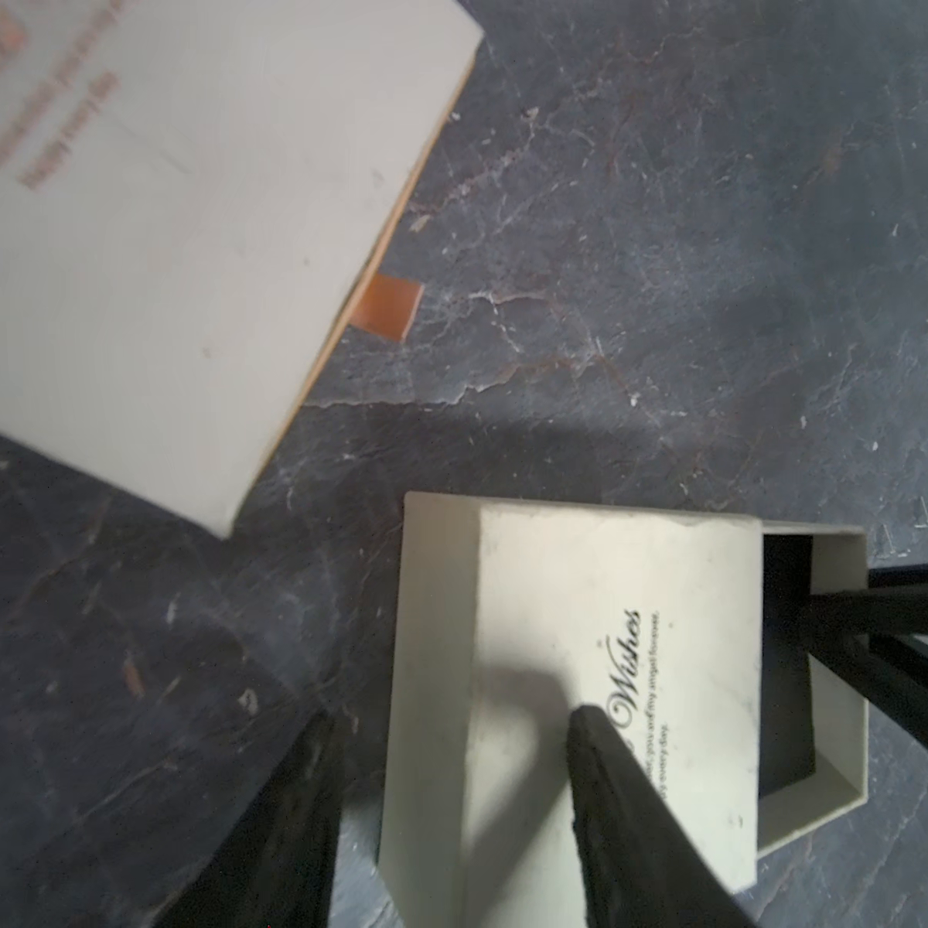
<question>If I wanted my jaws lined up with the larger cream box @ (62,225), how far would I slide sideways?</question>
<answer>Just about 0.048 meters to the left.</answer>
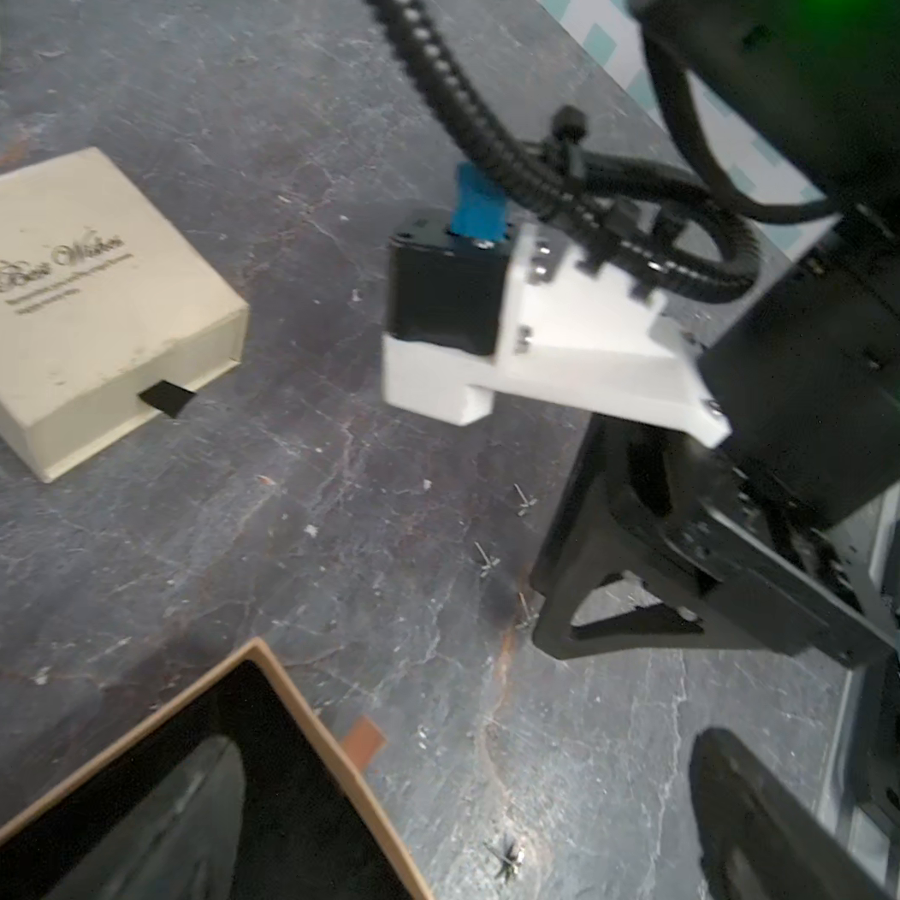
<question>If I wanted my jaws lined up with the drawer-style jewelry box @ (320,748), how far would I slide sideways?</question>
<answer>Just about 0.041 meters to the left.</answer>
